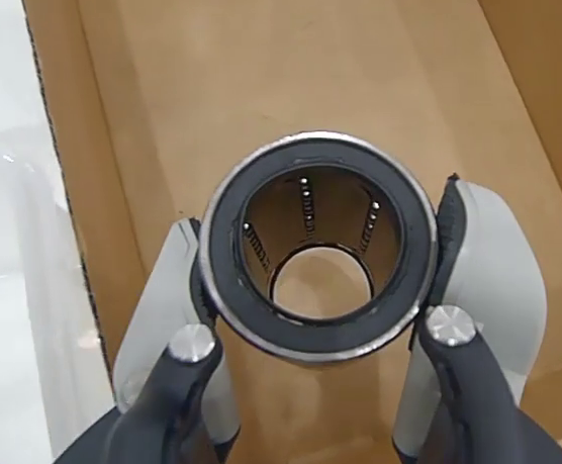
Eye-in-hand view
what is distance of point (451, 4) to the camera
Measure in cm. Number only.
24.2
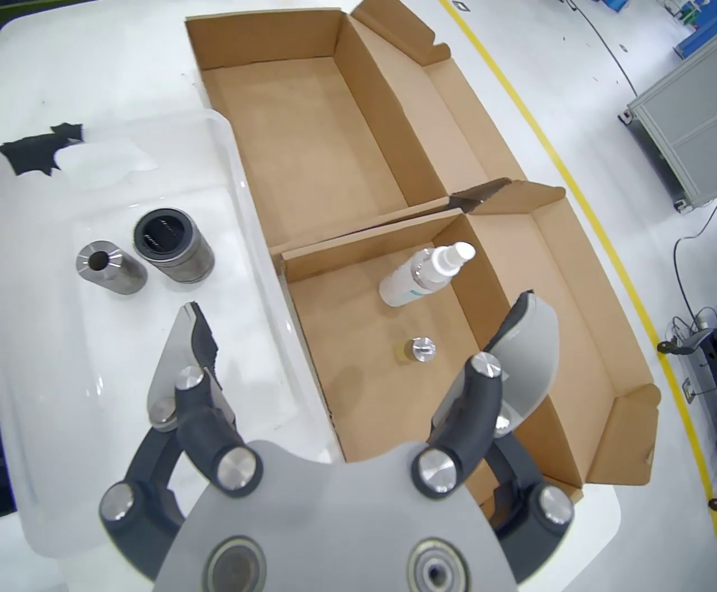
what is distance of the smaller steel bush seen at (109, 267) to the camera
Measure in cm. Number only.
22.6
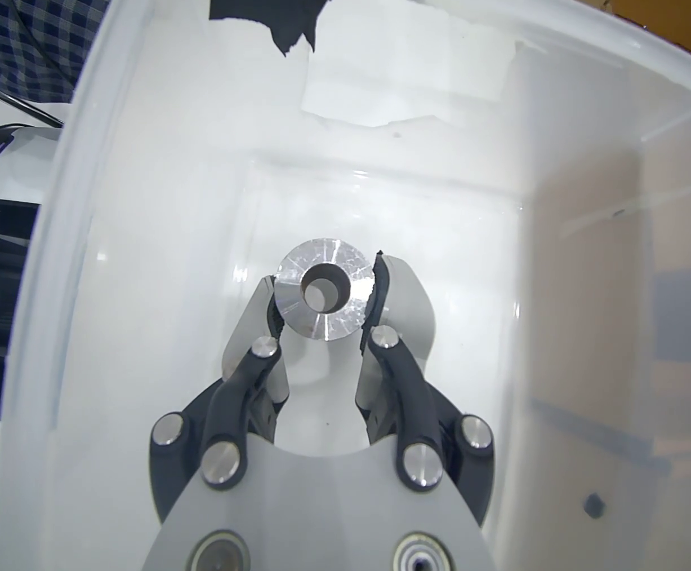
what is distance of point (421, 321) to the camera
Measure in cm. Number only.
10.0
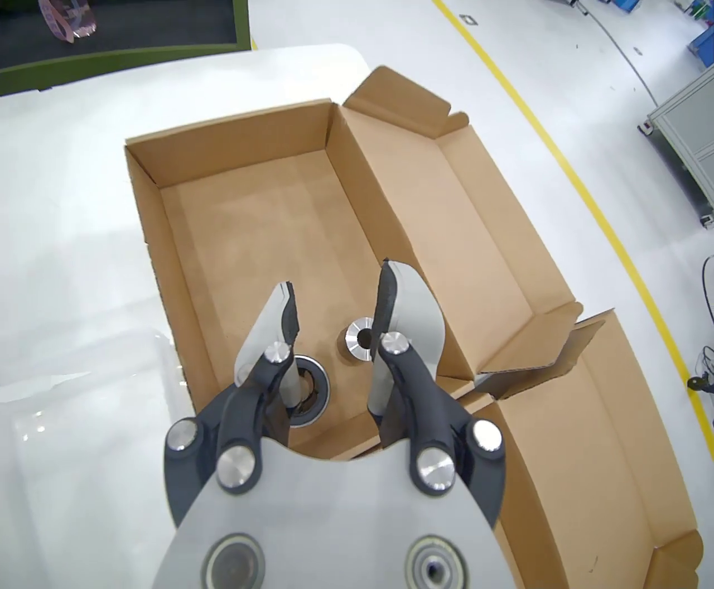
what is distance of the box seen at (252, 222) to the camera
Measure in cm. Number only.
29.8
